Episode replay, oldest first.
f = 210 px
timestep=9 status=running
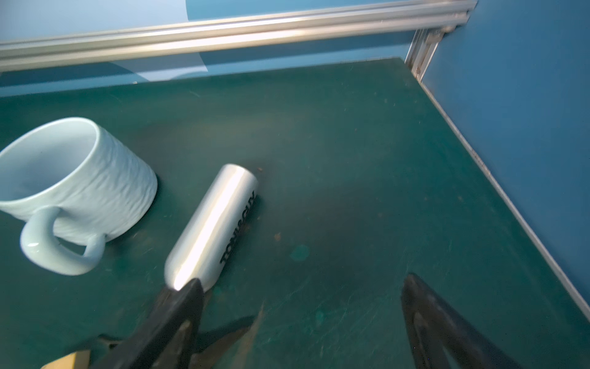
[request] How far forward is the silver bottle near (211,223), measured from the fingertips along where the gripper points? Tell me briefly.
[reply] Looks like 86mm.
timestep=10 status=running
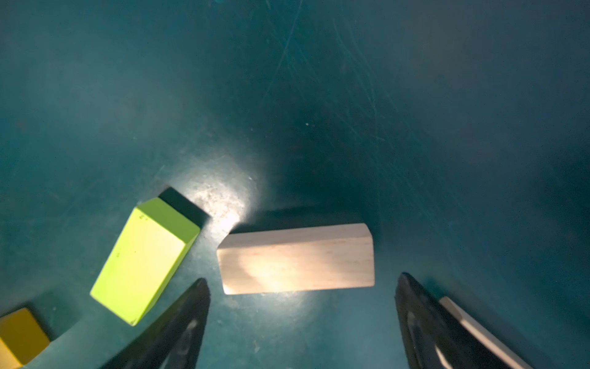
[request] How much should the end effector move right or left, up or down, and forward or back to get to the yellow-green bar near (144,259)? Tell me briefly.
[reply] 77mm left, 1mm up and 15mm forward in the gripper frame.
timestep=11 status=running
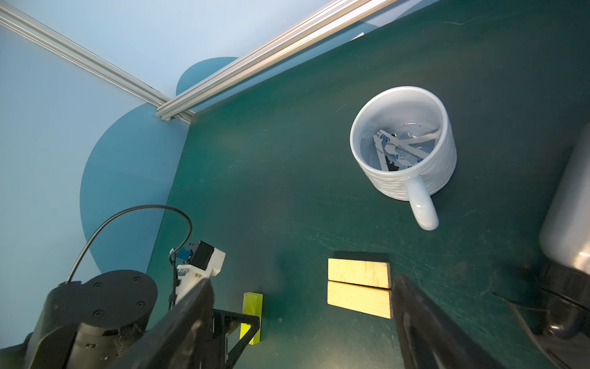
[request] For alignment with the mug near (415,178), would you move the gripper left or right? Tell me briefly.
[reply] That's right.
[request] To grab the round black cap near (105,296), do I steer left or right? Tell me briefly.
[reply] Left, I think.
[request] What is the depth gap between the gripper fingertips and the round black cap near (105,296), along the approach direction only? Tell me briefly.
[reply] The round black cap near (105,296): 47mm.
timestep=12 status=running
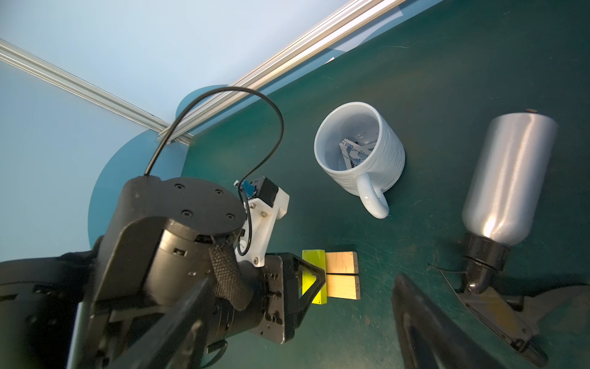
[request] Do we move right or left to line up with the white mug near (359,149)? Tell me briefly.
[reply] I'd say right.
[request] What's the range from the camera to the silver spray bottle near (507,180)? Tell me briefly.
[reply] Its depth is about 183mm.
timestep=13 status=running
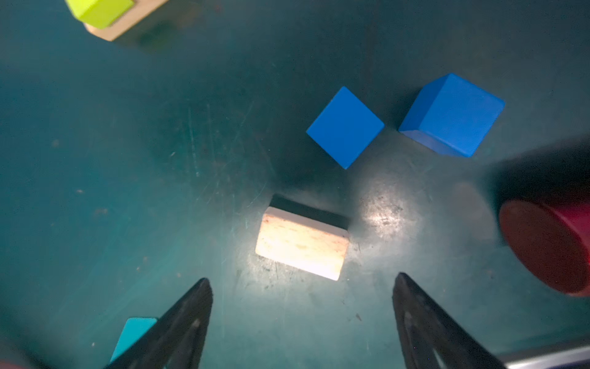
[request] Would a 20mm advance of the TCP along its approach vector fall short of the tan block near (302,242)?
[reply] yes
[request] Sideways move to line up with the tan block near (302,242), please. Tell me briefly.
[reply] It comes to 5mm right.
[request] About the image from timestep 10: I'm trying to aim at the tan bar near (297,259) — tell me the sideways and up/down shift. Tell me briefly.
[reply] 1mm right and 6mm up should do it.
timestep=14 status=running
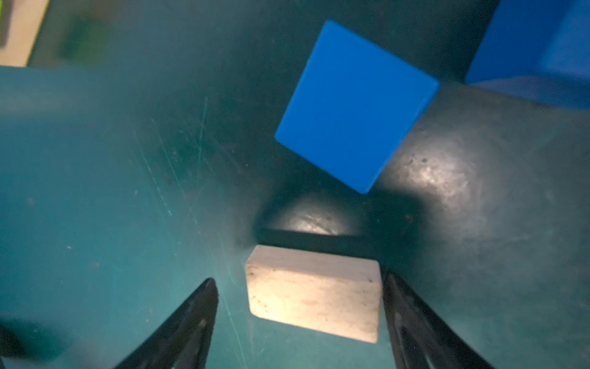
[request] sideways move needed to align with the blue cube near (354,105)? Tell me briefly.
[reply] Just about 15mm right.
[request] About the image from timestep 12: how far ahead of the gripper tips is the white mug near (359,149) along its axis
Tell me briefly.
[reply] 232mm more.
